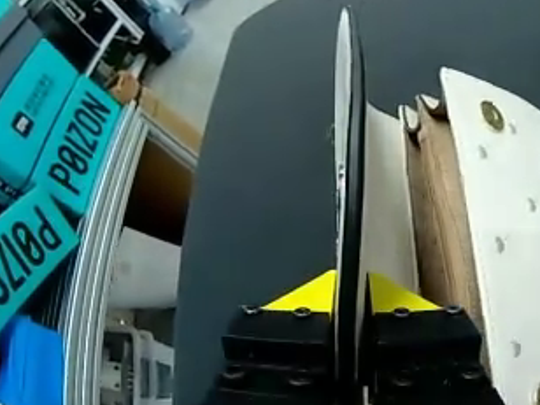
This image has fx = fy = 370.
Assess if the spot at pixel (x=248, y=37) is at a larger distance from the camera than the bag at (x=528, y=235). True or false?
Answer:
True
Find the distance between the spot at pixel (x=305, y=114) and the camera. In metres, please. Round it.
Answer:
0.45 m
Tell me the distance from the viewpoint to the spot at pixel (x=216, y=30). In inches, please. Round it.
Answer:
118 in
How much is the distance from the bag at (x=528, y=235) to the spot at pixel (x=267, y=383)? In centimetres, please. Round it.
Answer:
13 cm
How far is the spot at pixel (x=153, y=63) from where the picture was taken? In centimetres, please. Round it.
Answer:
357 cm
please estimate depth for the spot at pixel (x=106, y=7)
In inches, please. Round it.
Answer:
122 in
